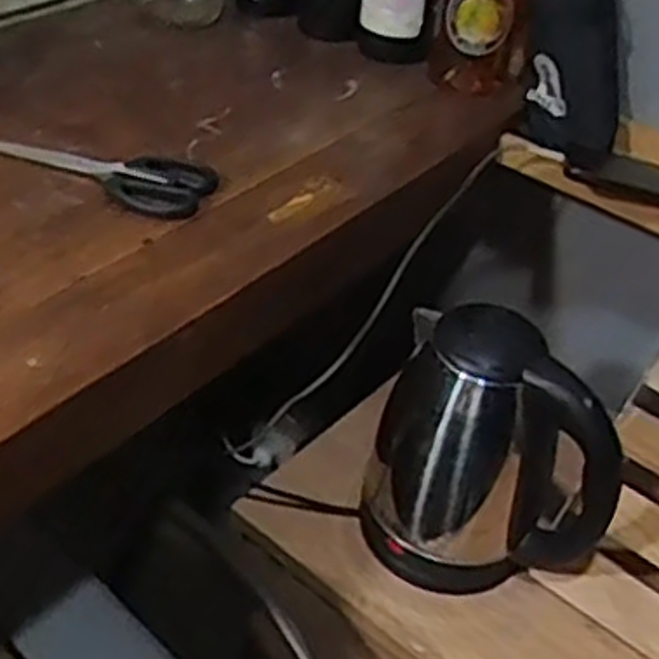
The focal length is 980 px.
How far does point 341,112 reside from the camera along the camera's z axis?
0.86 meters

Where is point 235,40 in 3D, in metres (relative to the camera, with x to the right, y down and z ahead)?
(-0.097, -0.297, 0.992)

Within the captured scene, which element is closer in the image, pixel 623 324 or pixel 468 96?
pixel 468 96

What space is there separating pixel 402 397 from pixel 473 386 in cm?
16.9

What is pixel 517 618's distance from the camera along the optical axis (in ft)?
2.81

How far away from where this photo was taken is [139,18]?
0.96 m

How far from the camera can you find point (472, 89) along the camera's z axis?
0.91m

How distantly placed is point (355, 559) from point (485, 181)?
15.32 inches

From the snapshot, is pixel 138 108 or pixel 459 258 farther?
pixel 459 258

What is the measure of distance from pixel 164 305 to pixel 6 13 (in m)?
0.48

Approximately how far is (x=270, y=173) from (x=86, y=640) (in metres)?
0.37

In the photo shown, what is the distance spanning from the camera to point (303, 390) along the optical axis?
102.0 cm

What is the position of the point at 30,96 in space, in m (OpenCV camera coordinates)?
(-0.256, -0.199, 0.825)

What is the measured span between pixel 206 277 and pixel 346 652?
1.309ft

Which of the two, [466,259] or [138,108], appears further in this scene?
[466,259]

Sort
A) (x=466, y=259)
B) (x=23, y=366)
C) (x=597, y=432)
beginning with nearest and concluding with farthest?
1. (x=23, y=366)
2. (x=597, y=432)
3. (x=466, y=259)

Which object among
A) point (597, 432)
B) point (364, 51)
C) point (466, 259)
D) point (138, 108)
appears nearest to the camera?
point (597, 432)

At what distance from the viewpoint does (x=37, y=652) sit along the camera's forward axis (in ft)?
2.40

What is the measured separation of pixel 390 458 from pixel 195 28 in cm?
46.6

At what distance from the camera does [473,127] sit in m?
0.93

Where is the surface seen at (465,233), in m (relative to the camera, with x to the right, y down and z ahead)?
(0.150, -0.106, 1.087)

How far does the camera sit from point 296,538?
0.89 meters

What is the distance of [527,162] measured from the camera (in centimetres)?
85.4
